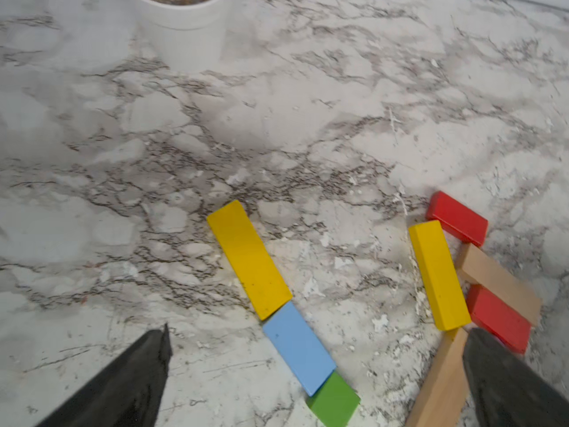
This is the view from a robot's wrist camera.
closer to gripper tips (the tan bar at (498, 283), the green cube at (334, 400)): The green cube.
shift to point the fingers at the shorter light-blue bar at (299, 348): 0.3 inches to the left, 5.2 inches down.
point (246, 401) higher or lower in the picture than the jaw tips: Lower.
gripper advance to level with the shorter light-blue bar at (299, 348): 3.4 inches.
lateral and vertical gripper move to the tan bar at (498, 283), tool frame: 7.3 inches to the right, 5.3 inches down.
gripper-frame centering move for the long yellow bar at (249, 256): 1.9 inches to the left, 3.2 inches down.
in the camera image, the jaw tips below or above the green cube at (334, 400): Above.
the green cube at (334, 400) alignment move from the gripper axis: 0.7 inches to the right, 6.3 inches down.
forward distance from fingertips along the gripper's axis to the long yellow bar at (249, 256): 5.0 inches.
